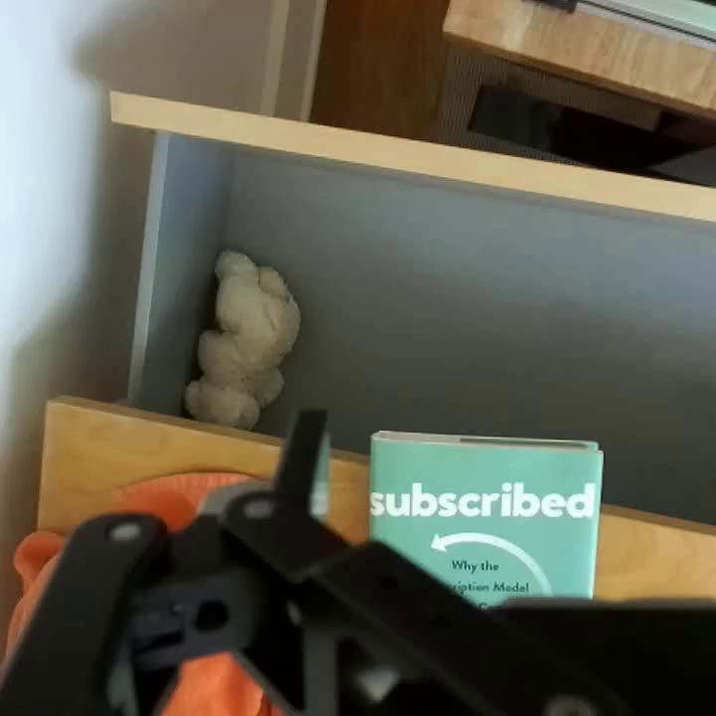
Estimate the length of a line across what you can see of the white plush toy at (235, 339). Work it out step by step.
Real size ≈ 8.6 cm
Endpoints: (204, 332), (287, 352)
Size in the image = √((287 - 204)² + (352 - 332)²) = 85 px
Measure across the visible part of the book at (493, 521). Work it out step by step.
Real size ≈ 15.7 cm
Endpoints: (371, 515), (597, 527)
Size in the image = √((597 - 371)² + (527 - 515)²) = 226 px
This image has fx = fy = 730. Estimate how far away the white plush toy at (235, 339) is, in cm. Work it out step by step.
Depth = focal length · real size / size in the image = 730 · 8.6 / 85 = 73.9 cm
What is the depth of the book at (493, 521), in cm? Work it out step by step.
Depth = focal length · real size / size in the image = 730 · 15.7 / 226 = 50.7 cm
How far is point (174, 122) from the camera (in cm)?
56.6
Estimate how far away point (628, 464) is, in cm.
76.1
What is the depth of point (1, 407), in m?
0.609
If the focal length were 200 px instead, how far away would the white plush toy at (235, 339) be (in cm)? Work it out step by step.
Depth = focal length · real size / size in the image = 200 · 8.6 / 85 = 20.2 cm
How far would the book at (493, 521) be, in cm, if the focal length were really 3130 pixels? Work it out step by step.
Depth = focal length · real size / size in the image = 3130 · 15.7 / 226 = 217.4 cm
